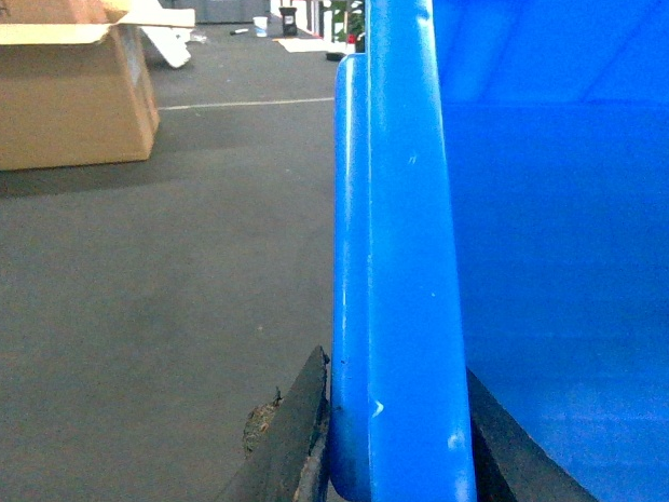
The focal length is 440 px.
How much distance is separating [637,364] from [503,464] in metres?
0.208

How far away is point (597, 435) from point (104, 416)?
413 millimetres

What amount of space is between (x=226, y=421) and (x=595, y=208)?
354 millimetres

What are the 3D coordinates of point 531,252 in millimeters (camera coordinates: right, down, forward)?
(115, 1, 252)

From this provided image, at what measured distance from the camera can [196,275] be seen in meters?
0.616

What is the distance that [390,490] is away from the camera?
0.060 m

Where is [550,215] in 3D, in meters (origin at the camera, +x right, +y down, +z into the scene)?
(0.131, -0.022, 0.261)

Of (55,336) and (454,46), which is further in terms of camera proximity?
(55,336)

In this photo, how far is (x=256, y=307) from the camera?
55.7cm

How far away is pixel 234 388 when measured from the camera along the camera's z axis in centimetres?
44.6

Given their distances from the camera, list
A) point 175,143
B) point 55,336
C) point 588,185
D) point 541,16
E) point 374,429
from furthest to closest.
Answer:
point 175,143
point 55,336
point 588,185
point 541,16
point 374,429

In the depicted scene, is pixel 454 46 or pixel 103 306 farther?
pixel 103 306

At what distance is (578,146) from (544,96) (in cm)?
3.9

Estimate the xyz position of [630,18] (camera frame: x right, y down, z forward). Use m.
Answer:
(0.147, -0.116, 0.216)

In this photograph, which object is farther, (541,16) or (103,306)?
(103,306)

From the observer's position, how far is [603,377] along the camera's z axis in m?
0.224

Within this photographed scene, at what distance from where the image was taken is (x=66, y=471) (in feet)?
1.218

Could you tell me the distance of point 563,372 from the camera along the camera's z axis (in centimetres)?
22.6

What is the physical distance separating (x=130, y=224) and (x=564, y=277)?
676mm

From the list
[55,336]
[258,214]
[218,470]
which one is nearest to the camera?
[218,470]

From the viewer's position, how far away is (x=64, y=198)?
796mm

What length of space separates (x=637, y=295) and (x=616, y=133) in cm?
10.6

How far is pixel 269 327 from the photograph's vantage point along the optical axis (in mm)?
524
